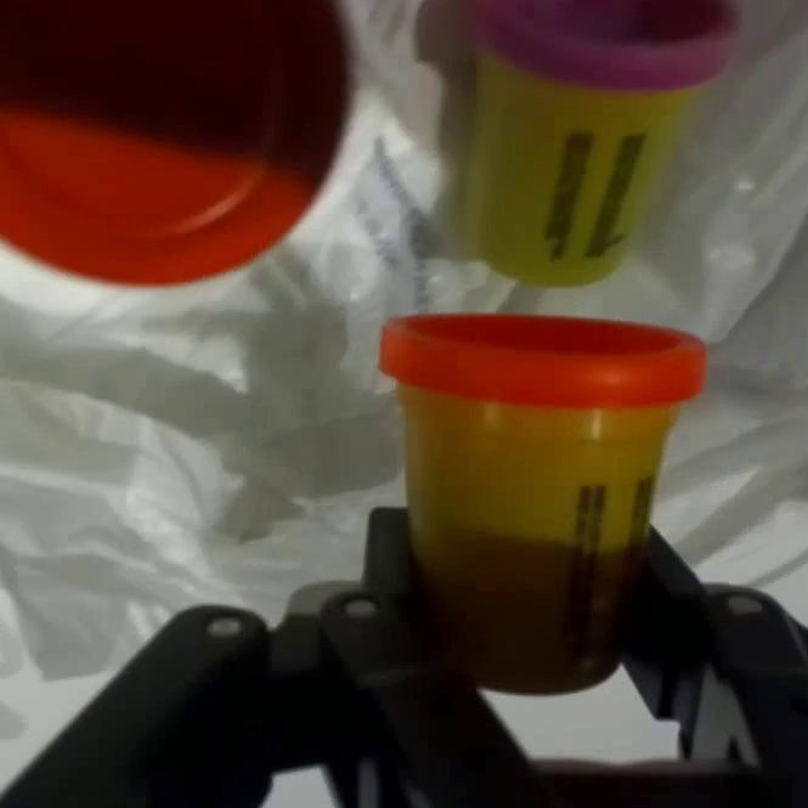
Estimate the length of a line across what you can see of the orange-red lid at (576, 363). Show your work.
True span ≈ 4.5 cm
Opposite edges: (381, 351), (705, 371)
Apparent span = √((705 - 381)² + (371 - 351)²) = 325 px
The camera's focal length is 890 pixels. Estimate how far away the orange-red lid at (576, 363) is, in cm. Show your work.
Distance = focal length × true span / apparent span = 890 × 4.5 / 325 = 12.3 cm
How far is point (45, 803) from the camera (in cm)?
8.8
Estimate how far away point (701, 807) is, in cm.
9.1
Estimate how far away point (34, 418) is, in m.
0.181
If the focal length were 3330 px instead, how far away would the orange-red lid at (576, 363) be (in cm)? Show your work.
Distance = focal length × true span / apparent span = 3330 × 4.5 / 325 = 46.1 cm
